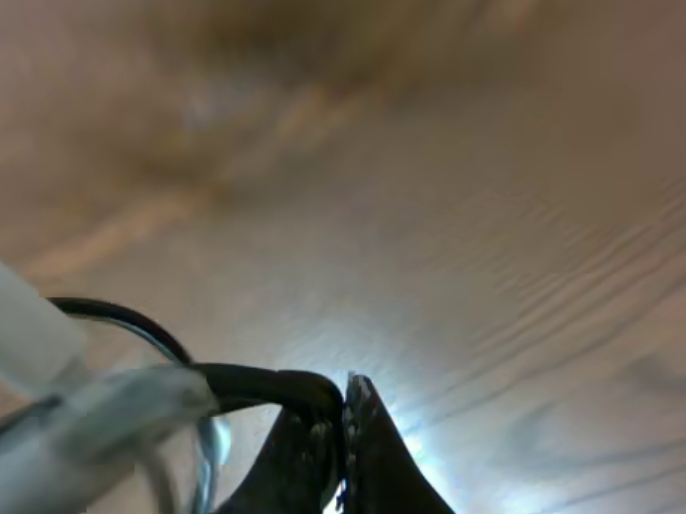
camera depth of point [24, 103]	25.5 cm
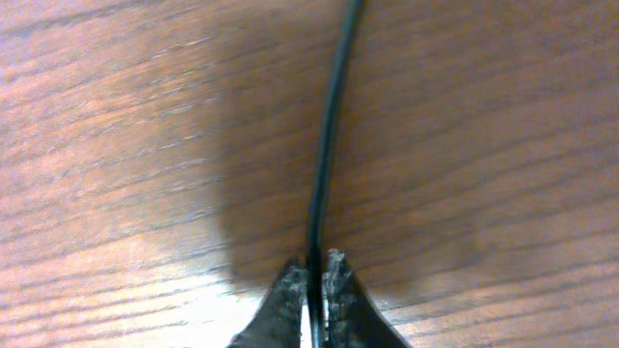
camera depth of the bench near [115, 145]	9.9 cm
